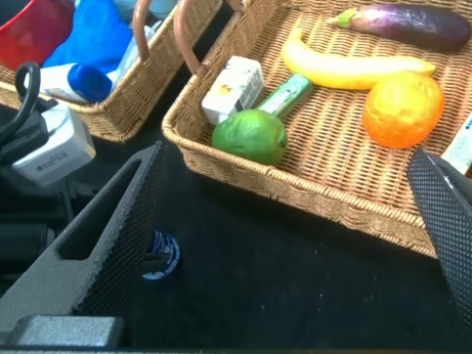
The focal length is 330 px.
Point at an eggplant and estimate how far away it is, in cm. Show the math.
Position in the image: (425, 26)
Opposite edges: (354, 8), (469, 37)
Size in pixels = sqrt((469 - 354)^2 + (37 - 8)^2) = 119 px
Real size: about 14.1 cm
Distance = focal length * real size / size in pixels = 330 * 14.1 / 119 = 39.1 cm
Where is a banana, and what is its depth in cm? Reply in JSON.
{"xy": [337, 72], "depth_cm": 38.6}
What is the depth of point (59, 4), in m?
0.482
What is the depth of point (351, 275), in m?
0.303
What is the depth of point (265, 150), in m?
0.326
